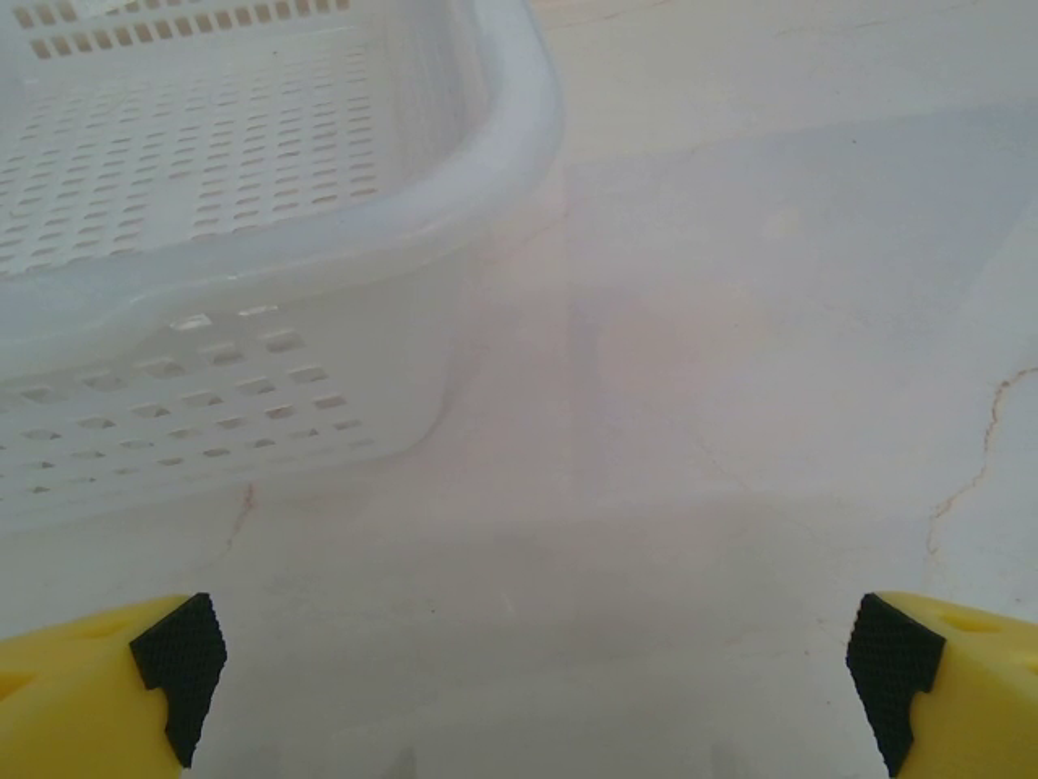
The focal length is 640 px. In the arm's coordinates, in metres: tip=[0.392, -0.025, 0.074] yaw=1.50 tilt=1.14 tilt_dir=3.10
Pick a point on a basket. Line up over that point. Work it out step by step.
Basket: pixel (250, 187)
Spot straight below the gripper: (548, 720)
Error right in the image ≈ -0.115 m
Error up in the image ≈ 0.197 m
Image right, in the arm's axes = (cos(yaw), sin(yaw)) = (cos(1.50), sin(1.50)) = (0.071, 0.997)
Image up, in the arm's axes = (-sin(yaw), cos(yaw)) = (-0.997, 0.071)
Move = error right × image right + error up × image up = -0.115 × (0.071, 0.997) + 0.197 × (-0.997, 0.071) = (-0.205, -0.101) m
Target = tip + move = (0.392, -0.025) + (-0.205, -0.101) = (0.187, -0.126) m
Distance to move = √((-0.205)² + (-0.101)²) = 0.229 m
Lined up already (within 0.02 m)? 0.229 ≥ 0.02, so no
